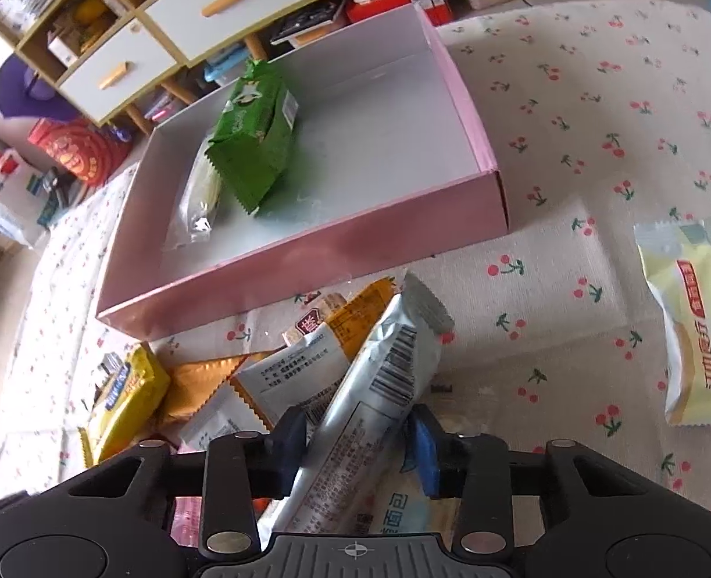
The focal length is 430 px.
How far is the point at (67, 289) from the point at (150, 406)?
[A] 1.0 in [B] 10.3 in [C] 4.7 in [D] 2.1 in
Answer:
B
Can you estimate how far the point at (617, 70) is from the point at (686, 288)?
[A] 1.6 in [B] 3.3 in [C] 0.8 in [D] 6.6 in
Answer:
D
Guess how far the point at (686, 288) is from the lens.
[A] 12.0 in [B] 8.1 in [C] 5.4 in
Answer:
C
